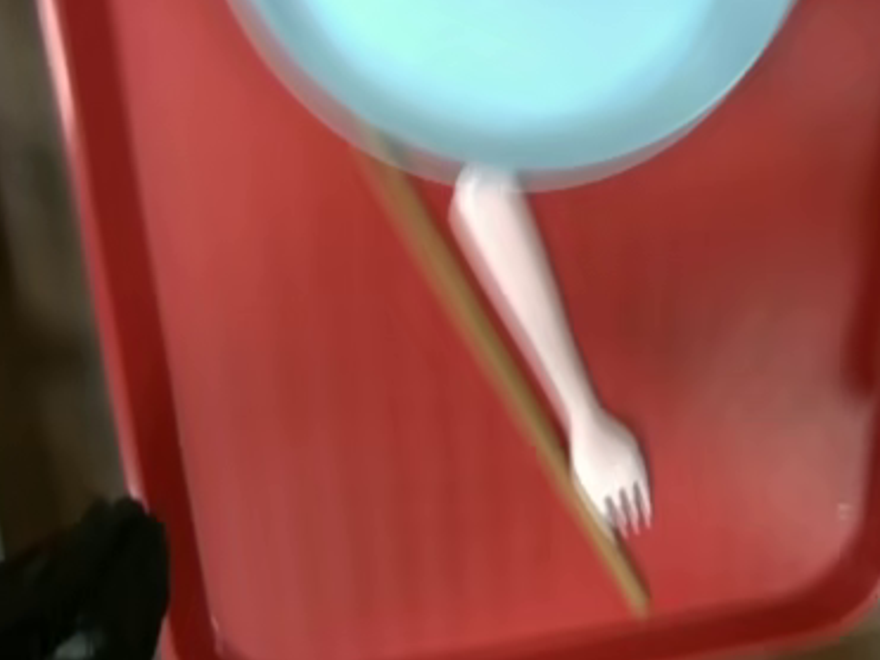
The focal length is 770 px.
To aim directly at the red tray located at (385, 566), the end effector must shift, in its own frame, down.
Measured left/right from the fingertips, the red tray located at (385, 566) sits 5.8 centimeters left.
